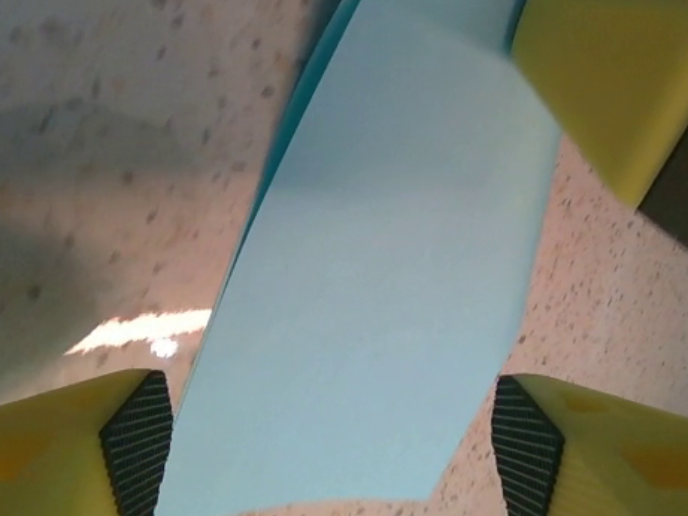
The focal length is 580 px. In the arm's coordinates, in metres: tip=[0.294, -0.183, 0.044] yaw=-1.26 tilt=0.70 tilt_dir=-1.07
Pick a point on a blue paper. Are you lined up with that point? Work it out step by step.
Blue paper: at (361, 331)
Where the gripper would land, going straight down: (224, 308)
Error right in the image ≈ 0.038 m
Error up in the image ≈ -0.022 m
Image right, in the arm's axes = (cos(yaw), sin(yaw)) = (cos(-1.26), sin(-1.26)) = (0.306, -0.952)
Image up, in the arm's axes = (-sin(yaw), cos(yaw)) = (0.952, 0.306)
Move = error right × image right + error up × image up = 0.038 × (0.306, -0.952) + (-0.022) × (0.952, 0.306) = (-0.009, -0.043) m
Target = tip + move = (0.294, -0.183) + (-0.009, -0.043) = (0.285, -0.226) m
Distance to move = √((-0.009)² + (-0.043)²) = 0.044 m
Lined up (within 0.02 m)? 0.044 ≥ 0.02, so no
